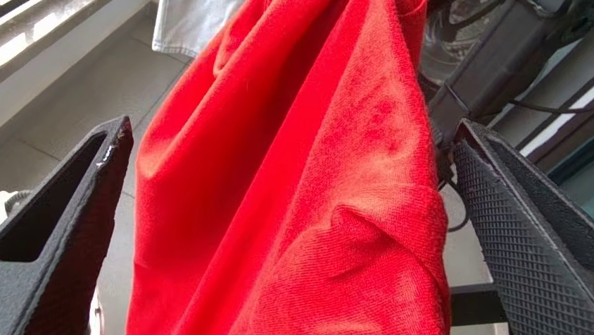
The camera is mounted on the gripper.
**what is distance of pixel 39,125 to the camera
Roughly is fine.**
119 cm.

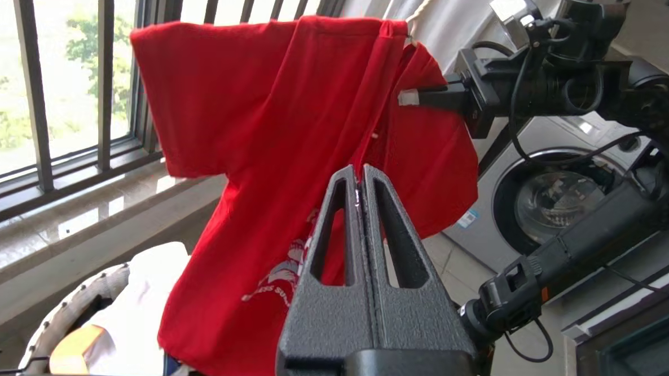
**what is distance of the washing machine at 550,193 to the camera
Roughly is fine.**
170 cm.

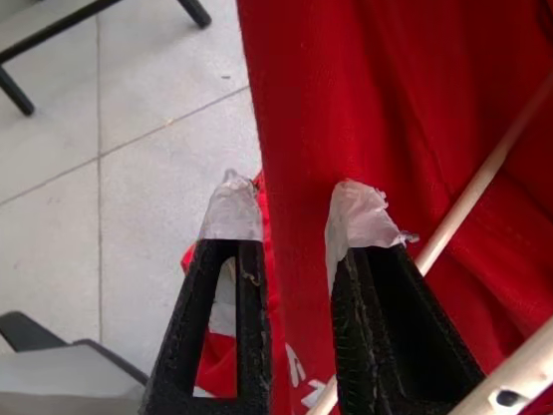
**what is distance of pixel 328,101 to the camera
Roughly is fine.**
13 cm.

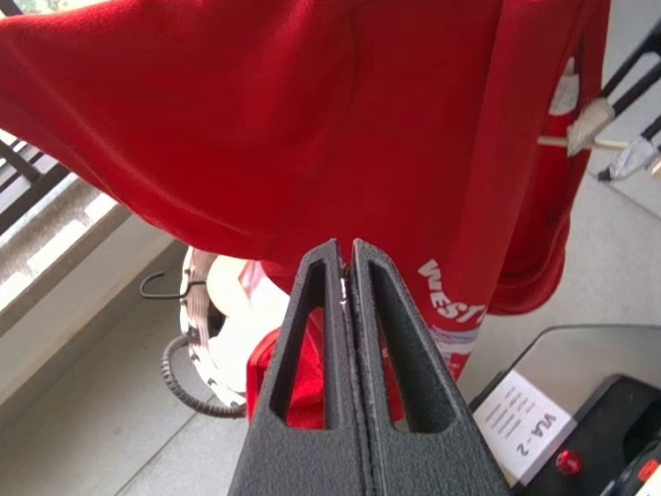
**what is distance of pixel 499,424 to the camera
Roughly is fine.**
72 cm.

